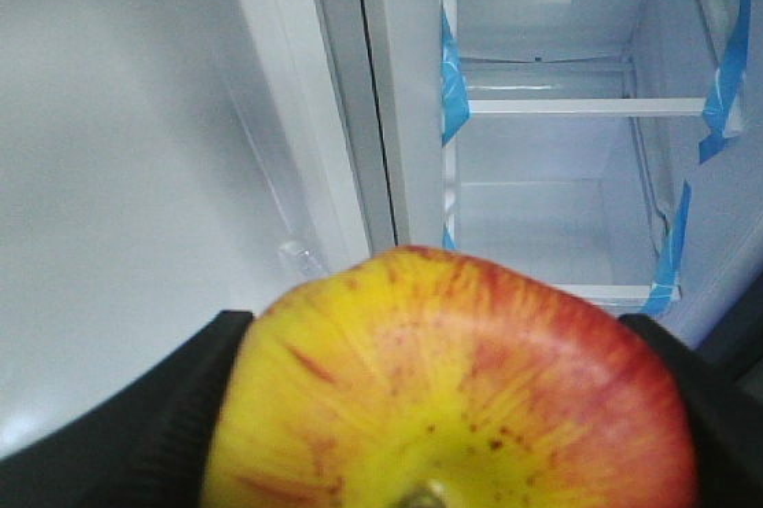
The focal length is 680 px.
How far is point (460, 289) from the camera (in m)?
0.089
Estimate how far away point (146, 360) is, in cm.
42.9
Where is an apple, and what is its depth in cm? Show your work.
Position in the image: (426, 396)
Opposite edges: (225, 395), (678, 395)
Size in pixels = 678 - 225 = 453 px
Actual size ~ 5.8 cm
Depth = focal length * actual size / size in pixels = 680 * 5.8 / 453 = 8.7 cm
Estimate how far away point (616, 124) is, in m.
1.081
